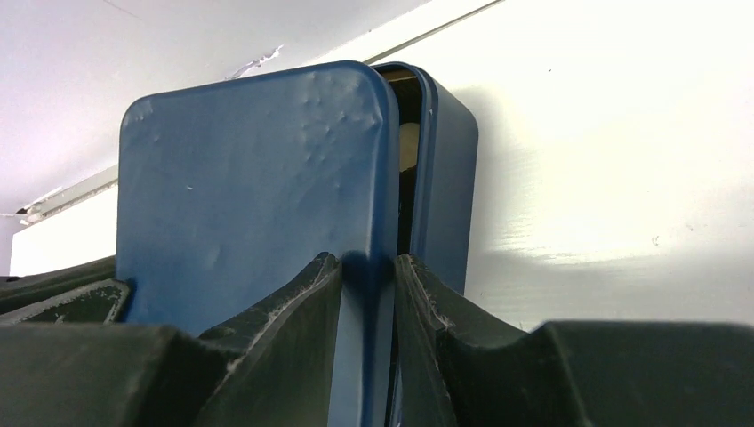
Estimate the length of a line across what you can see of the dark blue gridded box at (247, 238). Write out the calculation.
Physical size ≈ 20.3 cm
Edges: (118, 233), (466, 249)
Apparent size = sqrt((466 - 118)^2 + (249 - 233)^2) = 348 px
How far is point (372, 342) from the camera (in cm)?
14.1
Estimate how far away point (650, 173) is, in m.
0.163
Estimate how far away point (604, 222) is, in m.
0.170
